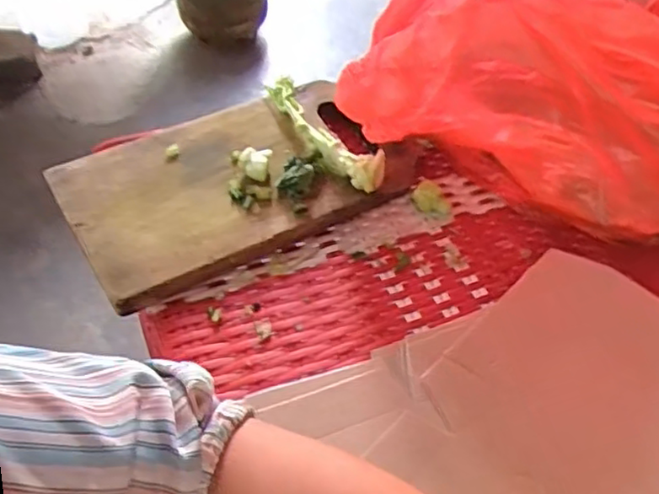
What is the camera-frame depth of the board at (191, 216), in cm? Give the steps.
Edges: (97, 281), (410, 142)
Physical size parallel to the image plane ~ 27.5 cm
Size in the image = sqrt((410 - 97)**2 + (281 - 142)**2) = 342 px
Focal length ~ 670 px
Distance from the camera = focal length * physical size / size in the image = 670 * 27.5 / 342 = 53.9 cm
